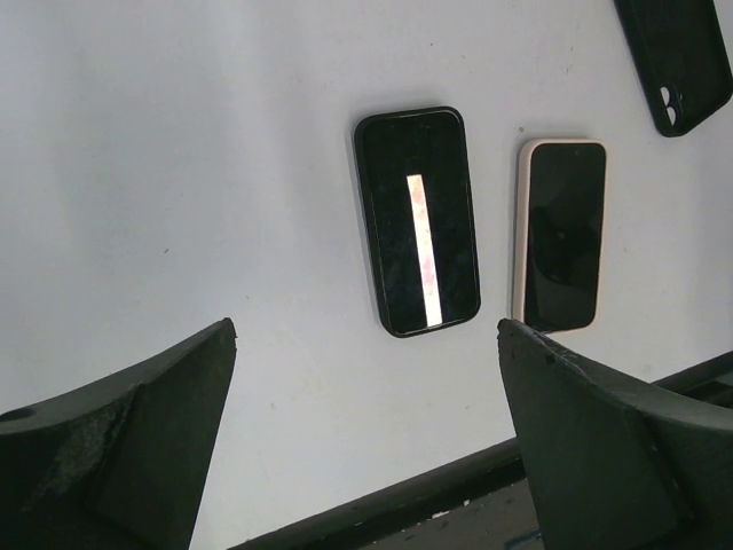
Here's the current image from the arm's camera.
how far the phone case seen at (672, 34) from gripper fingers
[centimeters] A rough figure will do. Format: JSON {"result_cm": 37}
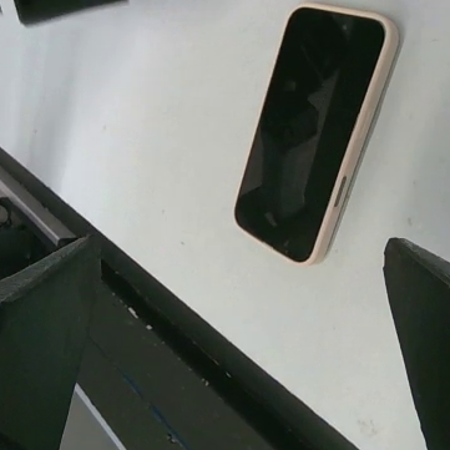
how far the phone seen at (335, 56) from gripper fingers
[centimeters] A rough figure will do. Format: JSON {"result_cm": 17}
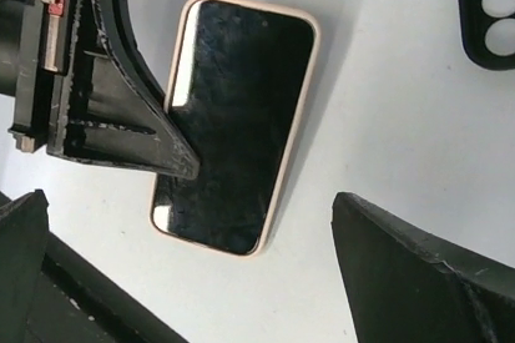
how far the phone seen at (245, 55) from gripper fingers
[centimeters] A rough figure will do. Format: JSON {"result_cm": 15}
